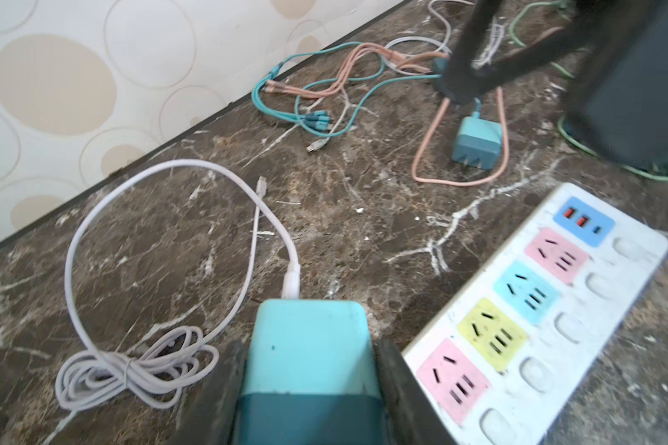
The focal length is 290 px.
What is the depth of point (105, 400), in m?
0.227
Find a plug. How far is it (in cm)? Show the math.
Pixel: (477, 146)
Endpoints: (470, 164), (487, 120)
Size in pixels = √((487 − 470)² + (164 − 120)²) = 47 px
Physical size ≈ 5.0 cm
Distance = focal length × physical size / size in pixels = 290 × 5.0 / 47 = 30.9 cm
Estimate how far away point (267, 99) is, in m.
0.419
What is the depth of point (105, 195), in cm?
34.9
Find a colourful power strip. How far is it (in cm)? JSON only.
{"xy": [499, 358], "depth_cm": 18.9}
